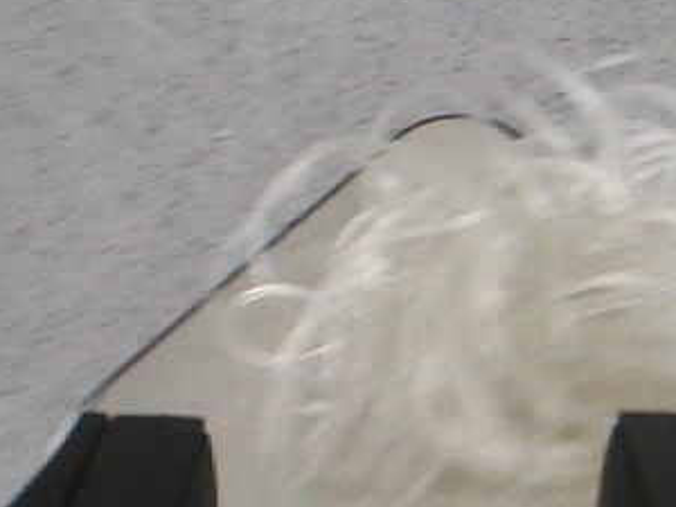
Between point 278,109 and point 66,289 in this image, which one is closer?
point 66,289

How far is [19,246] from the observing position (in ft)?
1.050

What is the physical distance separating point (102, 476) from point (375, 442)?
0.138 m

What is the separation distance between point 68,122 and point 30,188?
0.026 metres

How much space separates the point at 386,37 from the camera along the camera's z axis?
0.347m

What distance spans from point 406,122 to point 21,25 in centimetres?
13.5

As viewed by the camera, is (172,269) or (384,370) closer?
(384,370)

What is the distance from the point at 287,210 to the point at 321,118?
35 mm

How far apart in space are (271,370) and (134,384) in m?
0.030

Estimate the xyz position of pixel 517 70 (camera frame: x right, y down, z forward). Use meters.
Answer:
(0.055, -0.056, 0.333)

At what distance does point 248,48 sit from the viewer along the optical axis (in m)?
0.352

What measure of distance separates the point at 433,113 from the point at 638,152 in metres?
0.061

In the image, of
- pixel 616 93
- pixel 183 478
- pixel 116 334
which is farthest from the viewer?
pixel 616 93

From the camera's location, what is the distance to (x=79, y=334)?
301 millimetres

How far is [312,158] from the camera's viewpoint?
32.4 centimetres

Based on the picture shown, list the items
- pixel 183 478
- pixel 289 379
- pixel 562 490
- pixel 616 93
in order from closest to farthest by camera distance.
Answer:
pixel 183 478 < pixel 562 490 < pixel 289 379 < pixel 616 93

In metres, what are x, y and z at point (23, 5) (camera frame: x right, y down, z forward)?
(-0.103, -0.082, 0.374)

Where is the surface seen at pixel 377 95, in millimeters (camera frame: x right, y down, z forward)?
(12, -48, 334)

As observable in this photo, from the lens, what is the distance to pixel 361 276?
0.842 ft

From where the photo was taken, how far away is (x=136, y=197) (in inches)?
12.78

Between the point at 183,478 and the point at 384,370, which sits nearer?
the point at 183,478

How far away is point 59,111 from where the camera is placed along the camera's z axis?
1.137ft

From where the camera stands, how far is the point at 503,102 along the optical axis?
328 millimetres
